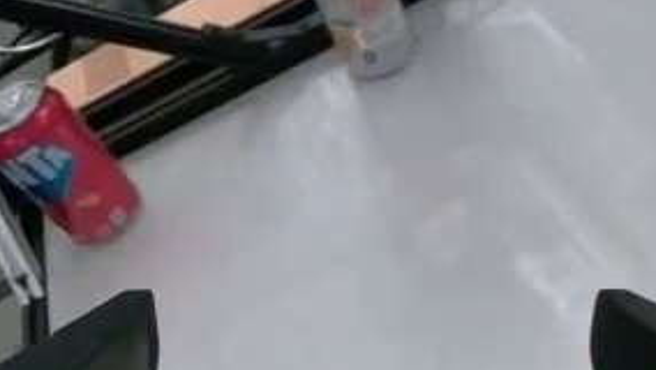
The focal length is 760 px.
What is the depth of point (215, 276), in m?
0.514
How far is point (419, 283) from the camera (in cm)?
44.7
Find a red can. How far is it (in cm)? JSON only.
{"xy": [42, 146], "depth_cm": 50.5}
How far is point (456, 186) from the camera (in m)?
0.482
